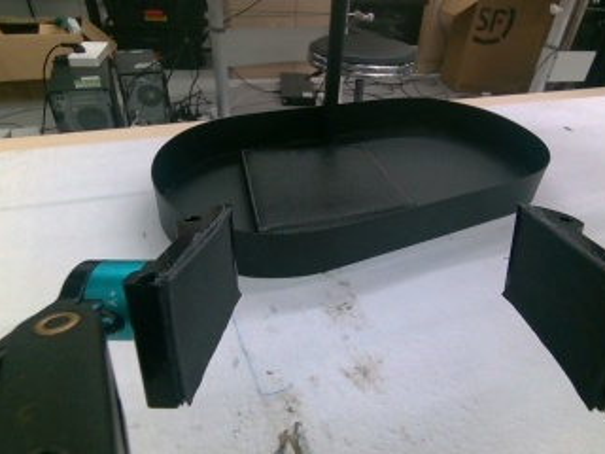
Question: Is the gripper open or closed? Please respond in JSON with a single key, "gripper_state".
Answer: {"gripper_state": "open"}

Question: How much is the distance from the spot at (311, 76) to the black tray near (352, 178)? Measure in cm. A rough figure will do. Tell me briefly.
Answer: 215 cm

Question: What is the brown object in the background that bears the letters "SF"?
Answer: A cardboard box

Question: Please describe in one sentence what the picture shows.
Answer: A gripper with two dark, flat fingers faces a black, rounded tray holding a flat, dark rectangular object on a white surface, with computer towers, a stool and cardboard boxes in the background.

